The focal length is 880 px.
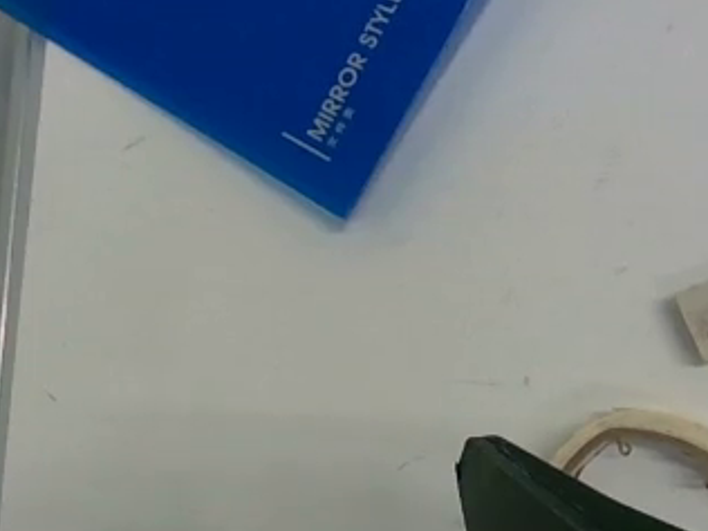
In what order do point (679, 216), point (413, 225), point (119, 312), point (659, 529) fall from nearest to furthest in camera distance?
1. point (659, 529)
2. point (679, 216)
3. point (413, 225)
4. point (119, 312)

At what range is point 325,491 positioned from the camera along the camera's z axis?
284 millimetres

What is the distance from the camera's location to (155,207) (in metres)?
0.328

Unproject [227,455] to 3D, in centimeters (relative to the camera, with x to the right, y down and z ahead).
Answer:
(-4.4, 6.6, 29.9)

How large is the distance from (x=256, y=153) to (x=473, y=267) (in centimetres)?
8.2

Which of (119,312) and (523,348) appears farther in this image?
(119,312)

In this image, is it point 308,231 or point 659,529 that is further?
point 308,231

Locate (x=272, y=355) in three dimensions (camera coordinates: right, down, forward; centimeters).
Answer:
(-2.8, 3.1, 29.9)

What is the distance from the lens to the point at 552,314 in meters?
0.268

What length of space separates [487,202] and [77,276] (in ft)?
0.527

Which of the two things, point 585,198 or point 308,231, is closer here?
point 585,198

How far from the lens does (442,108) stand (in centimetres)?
29.2

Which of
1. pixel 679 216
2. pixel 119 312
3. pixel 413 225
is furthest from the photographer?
pixel 119 312

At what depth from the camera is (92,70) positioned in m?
0.350

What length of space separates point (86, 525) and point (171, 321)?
8.5 centimetres

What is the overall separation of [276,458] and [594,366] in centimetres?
10.6

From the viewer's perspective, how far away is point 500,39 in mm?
289

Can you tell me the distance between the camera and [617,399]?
25.8cm

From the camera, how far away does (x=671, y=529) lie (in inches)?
4.00

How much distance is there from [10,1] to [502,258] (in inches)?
9.56

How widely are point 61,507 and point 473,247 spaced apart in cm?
18.3

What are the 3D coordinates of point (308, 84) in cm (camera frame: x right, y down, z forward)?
(-1.6, -5.9, 29.5)

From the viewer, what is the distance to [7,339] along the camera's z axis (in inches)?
14.01
